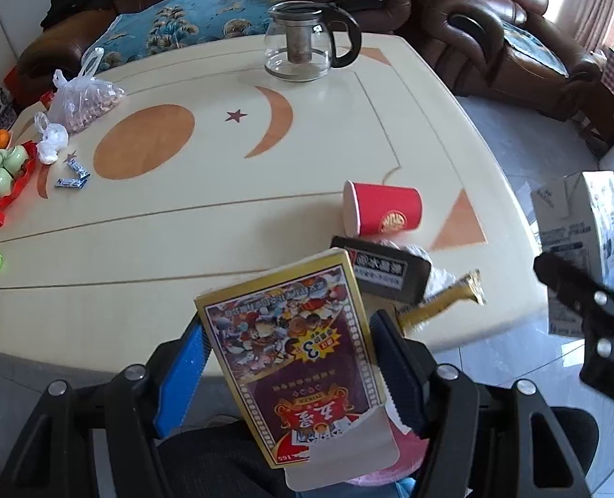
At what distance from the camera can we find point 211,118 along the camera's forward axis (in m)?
0.454

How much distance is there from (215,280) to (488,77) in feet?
5.374

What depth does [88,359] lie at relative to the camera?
0.895 feet

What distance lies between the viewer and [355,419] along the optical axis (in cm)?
10.4

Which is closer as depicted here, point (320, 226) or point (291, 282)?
point (291, 282)

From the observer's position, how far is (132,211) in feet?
1.206

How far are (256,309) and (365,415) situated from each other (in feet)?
0.207

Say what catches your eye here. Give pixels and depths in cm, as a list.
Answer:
- gold foil wrapper (444, 298): 27.8 cm

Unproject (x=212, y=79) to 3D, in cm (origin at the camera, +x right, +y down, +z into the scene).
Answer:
(-19.5, -35.7, 51.4)

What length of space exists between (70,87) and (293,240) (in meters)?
0.607

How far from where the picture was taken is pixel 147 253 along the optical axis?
340mm

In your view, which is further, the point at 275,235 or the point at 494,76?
the point at 494,76

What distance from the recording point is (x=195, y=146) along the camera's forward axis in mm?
423

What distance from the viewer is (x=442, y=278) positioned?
33.0 cm

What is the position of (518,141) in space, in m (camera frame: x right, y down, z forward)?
(1.134, -0.563, 1.166)

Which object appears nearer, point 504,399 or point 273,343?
point 504,399

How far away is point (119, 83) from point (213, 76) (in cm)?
27.4

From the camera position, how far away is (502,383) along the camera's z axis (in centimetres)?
68.5
